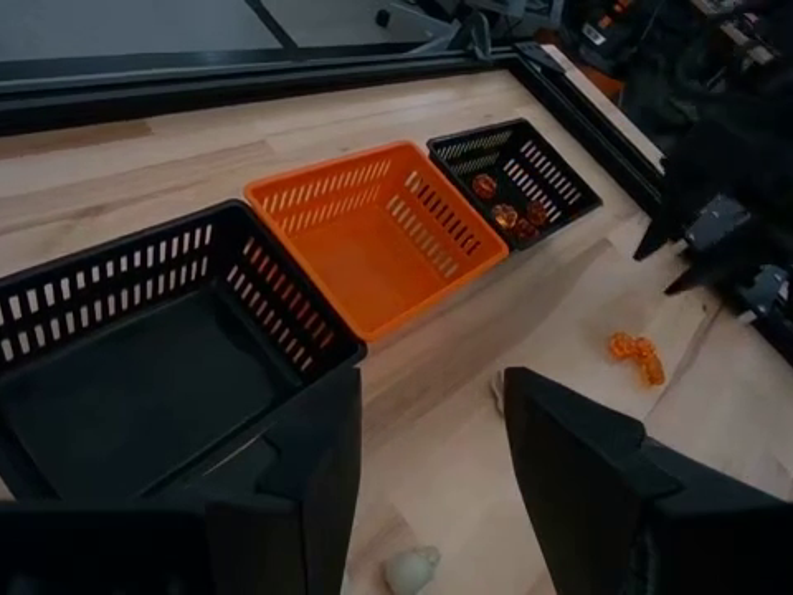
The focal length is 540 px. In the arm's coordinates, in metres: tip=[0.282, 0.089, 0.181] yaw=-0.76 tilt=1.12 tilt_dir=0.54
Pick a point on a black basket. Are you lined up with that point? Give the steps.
Black basket: at (116, 356)
Going straight down, the gripper lands at: (216, 586)
Error right in the picture ≈ -0.072 m
Error up in the picture ≈ 0.098 m
Picture right, in the arm's axes = (cos(yaw), sin(yaw)) = (cos(-0.76), sin(-0.76)) = (0.725, -0.689)
Picture up, in the arm's axes = (-sin(yaw), cos(yaw)) = (0.689, 0.725)
Move = error right · picture right + error up · picture up = -0.072 · (0.725, -0.689) + 0.098 · (0.689, 0.725) = (0.015, 0.121) m
New position = tip + move = (0.282, 0.089) + (0.015, 0.121) = (0.297, 0.210) m
Length of the move = √(0.015² + 0.121²) = 0.122 m
Lined up (within 0.02 m)? 0.122 ≥ 0.02, so no
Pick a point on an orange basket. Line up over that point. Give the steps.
Orange basket: at (387, 238)
Going straight down, the gripper lands at: (216, 586)
Error right in the picture ≈ 0.076 m
Error up in the picture ≈ 0.246 m
Picture right, in the arm's axes = (cos(yaw), sin(yaw)) = (cos(-0.76), sin(-0.76)) = (0.725, -0.689)
Picture up, in the arm's axes = (-sin(yaw), cos(yaw)) = (0.689, 0.725)
Move = error right · picture right + error up · picture up = 0.076 · (0.725, -0.689) + 0.246 · (0.689, 0.725) = (0.225, 0.126) m
New position = tip + move = (0.282, 0.089) + (0.225, 0.126) = (0.507, 0.215) m
Length of the move = √(0.225² + 0.126²) = 0.258 m
Already lined up (within 0.02 m)? 0.258 ≥ 0.02, so no
